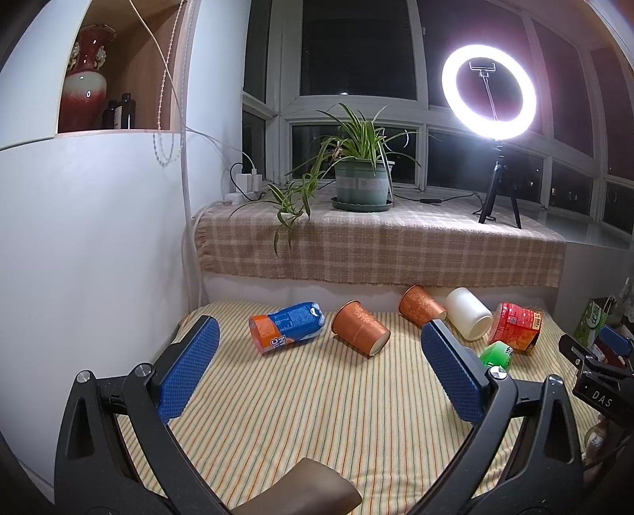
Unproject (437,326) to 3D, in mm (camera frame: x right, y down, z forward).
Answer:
(51, 32, 93)

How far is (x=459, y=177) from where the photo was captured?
3.570 ft

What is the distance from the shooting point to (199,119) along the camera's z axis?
0.475 m

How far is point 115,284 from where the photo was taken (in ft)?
0.981

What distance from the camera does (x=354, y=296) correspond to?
507mm

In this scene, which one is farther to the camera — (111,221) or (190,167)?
(190,167)

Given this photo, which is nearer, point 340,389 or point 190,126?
point 340,389

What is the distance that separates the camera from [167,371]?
0.065m

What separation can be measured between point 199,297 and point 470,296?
1.984 feet

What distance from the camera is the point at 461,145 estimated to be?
102.9 centimetres

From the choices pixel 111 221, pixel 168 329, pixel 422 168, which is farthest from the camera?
pixel 422 168

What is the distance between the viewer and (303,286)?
51.9 centimetres

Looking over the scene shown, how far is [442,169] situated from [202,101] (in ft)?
3.645

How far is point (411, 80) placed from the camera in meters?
0.934

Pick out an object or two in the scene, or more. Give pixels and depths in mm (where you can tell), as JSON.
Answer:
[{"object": "striped cloth", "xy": [317, 416], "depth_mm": 269}, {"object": "window ledge", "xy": [377, 246]}, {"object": "green cup", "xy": [497, 353], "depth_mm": 269}, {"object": "tripod", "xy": [489, 91], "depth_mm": 388}, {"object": "white cup", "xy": [468, 313], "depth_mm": 376}, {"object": "red cup", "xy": [515, 327], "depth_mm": 308}]

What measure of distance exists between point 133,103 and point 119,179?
0.271m

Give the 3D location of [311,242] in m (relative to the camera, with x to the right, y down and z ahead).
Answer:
(-0.013, -0.016, 0.478)

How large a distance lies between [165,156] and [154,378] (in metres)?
0.481
